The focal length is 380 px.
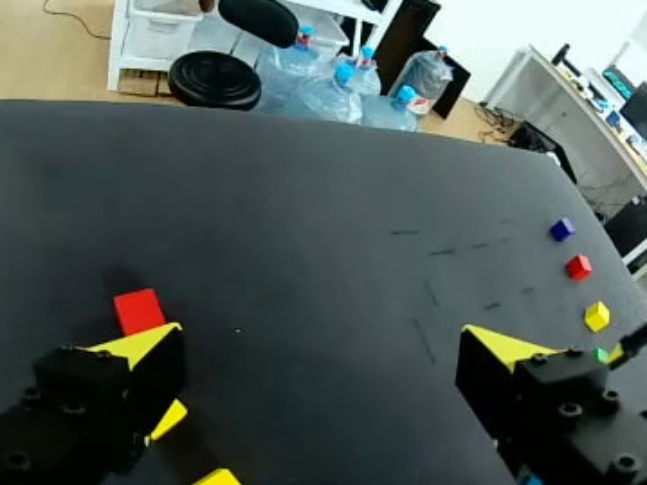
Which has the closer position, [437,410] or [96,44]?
[437,410]

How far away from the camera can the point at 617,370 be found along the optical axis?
0.451 m

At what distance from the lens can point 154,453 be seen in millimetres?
208

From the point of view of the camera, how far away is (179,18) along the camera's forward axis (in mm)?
1163

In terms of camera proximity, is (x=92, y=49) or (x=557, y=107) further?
(x=557, y=107)

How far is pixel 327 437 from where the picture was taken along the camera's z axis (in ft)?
0.867

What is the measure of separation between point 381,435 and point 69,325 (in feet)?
0.830

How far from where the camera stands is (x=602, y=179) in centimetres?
249.6

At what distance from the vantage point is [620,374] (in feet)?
1.473

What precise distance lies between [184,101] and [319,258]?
2.892ft

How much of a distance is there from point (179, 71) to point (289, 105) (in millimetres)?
424

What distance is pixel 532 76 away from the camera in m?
2.502

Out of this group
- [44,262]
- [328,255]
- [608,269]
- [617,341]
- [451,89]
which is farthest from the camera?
[451,89]

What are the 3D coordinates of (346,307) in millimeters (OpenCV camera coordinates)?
(21, 59, 340)

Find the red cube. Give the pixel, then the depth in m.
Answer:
[137, 312], 0.233 m

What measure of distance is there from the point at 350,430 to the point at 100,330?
20.2 centimetres

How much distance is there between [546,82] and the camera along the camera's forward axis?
254.6cm

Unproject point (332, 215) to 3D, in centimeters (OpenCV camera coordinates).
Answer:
(0.9, -2.8, 39.6)
